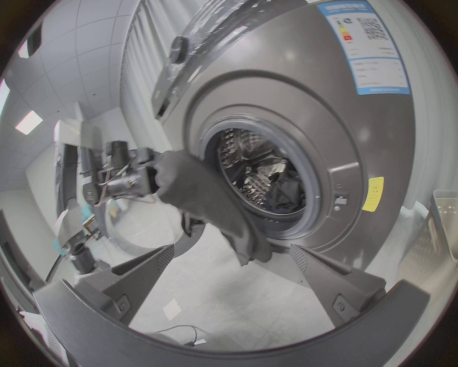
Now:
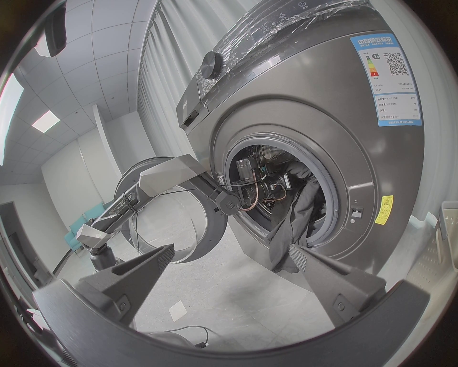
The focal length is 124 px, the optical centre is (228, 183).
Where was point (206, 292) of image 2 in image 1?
[193, 289]
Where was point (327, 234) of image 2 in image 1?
[310, 224]
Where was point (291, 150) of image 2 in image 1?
[263, 131]
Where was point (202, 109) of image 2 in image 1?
[172, 96]
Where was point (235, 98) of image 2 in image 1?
[203, 80]
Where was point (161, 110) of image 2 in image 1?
[142, 105]
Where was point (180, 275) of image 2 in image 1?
[167, 273]
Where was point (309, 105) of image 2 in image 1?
[279, 78]
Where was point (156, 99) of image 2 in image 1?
[137, 94]
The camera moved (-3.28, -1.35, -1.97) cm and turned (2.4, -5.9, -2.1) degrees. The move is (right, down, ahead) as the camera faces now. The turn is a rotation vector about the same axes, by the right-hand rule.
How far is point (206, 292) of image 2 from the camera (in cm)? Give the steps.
Same point in image 1: (193, 289)
Lens distortion: too large to triangulate
Depth ~ 52.6 cm
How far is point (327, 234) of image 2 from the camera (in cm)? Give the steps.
Same point in image 1: (310, 224)
Lens distortion: too large to triangulate
Depth ~ 20.8 cm
